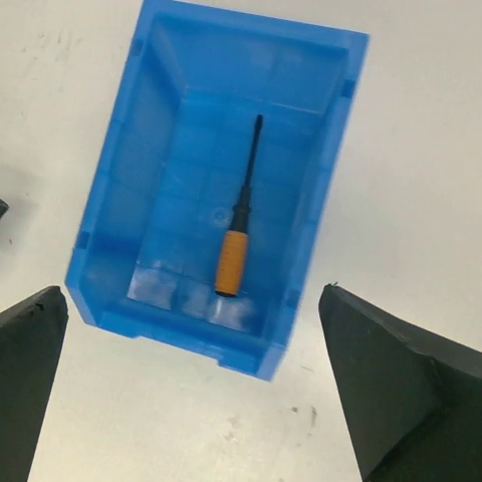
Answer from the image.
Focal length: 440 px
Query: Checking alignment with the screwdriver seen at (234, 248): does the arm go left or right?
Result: right
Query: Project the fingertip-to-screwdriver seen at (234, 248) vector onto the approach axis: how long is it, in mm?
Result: 151 mm
